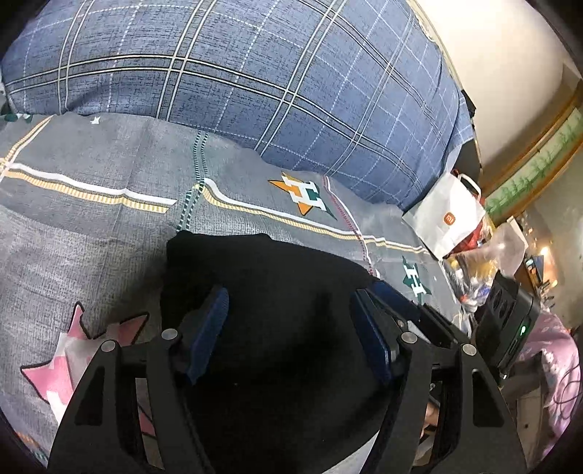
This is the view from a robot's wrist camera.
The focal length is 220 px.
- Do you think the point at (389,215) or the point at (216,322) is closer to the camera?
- The point at (216,322).
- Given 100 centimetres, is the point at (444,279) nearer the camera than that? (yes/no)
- Yes.
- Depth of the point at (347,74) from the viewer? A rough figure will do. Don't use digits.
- Twenty-eight centimetres.
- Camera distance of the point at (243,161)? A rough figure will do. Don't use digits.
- Twenty-seven centimetres.
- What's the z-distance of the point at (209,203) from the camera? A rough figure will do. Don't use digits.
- Nineteen centimetres.
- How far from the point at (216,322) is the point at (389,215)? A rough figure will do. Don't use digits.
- Forty-eight centimetres.
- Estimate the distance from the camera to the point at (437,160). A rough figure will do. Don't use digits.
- Fifty-three centimetres.
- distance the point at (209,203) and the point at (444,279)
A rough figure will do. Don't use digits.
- Sixty-four centimetres.
